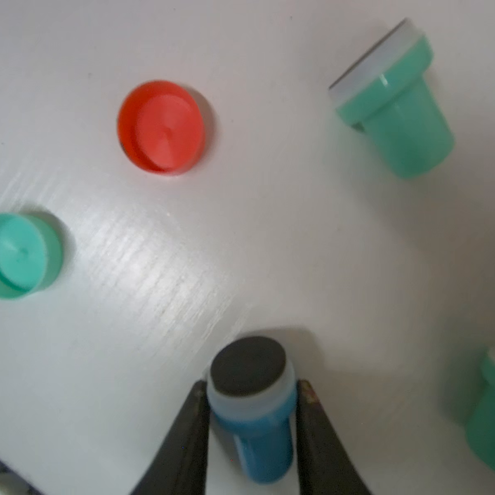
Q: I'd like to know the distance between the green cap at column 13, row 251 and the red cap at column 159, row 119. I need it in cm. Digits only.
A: 6.6
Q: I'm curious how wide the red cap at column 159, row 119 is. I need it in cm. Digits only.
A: 2.7
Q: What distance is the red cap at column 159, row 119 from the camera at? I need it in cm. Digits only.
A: 9.3
